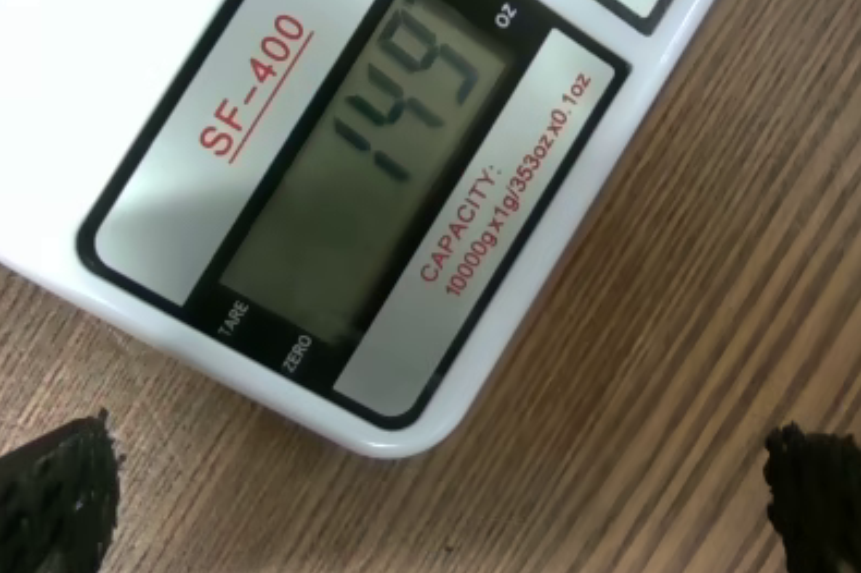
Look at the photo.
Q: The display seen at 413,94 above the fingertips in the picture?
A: Yes.
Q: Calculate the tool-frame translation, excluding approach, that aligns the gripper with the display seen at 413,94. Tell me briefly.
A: Move 0.6 cm to the left and 4.2 cm up.
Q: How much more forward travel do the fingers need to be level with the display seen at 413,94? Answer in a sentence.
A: The approach-axis offset between the TCP and the display seen at 413,94 is 3.0 cm.
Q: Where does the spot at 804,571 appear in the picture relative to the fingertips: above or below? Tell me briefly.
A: In the picture, the spot at 804,571 is below the fingertips.
